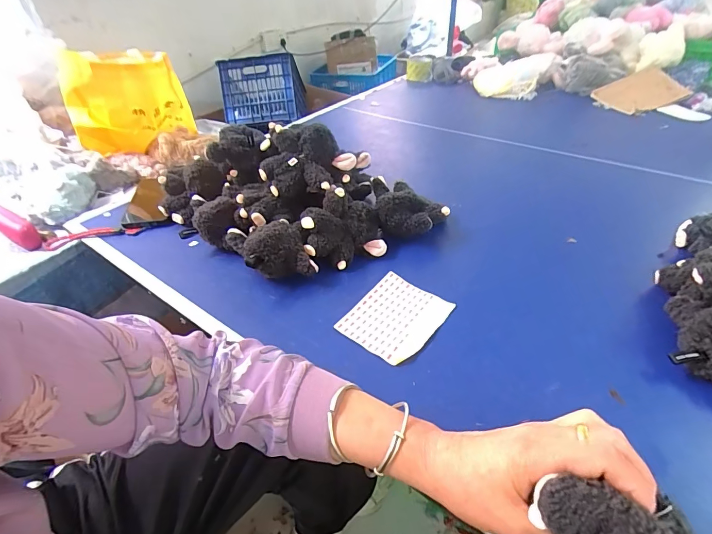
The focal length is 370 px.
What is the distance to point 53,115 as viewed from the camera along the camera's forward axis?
0.965m

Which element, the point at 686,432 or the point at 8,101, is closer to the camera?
the point at 686,432

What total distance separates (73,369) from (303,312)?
0.851ft

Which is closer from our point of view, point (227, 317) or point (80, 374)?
point (80, 374)

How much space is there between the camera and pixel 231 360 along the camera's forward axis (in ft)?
1.123

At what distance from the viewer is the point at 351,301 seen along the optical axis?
18.71 inches

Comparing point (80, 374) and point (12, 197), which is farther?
point (12, 197)

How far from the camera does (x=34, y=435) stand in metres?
0.222

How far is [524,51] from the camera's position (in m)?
1.295

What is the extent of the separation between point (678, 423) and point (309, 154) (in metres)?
0.530

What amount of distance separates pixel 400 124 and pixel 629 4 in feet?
3.071

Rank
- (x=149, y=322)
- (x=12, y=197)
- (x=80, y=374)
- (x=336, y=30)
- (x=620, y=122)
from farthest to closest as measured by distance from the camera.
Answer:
1. (x=336, y=30)
2. (x=620, y=122)
3. (x=12, y=197)
4. (x=149, y=322)
5. (x=80, y=374)

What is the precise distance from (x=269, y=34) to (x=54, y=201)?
152.3 centimetres

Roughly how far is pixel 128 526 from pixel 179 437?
17.6cm

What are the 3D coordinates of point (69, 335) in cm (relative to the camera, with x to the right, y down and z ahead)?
(-19.1, 4.6, 24.4)

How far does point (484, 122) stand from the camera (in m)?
1.005

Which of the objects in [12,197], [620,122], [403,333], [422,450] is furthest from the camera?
[620,122]

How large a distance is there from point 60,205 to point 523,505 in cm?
79.3

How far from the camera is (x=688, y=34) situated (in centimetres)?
110.2

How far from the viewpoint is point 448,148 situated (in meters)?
0.831

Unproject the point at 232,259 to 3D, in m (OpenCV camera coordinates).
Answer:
(-0.188, -0.012, 0.556)

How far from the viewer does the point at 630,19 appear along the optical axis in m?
1.149

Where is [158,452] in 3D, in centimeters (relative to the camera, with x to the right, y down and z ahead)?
(-22.0, 20.8, 40.9)
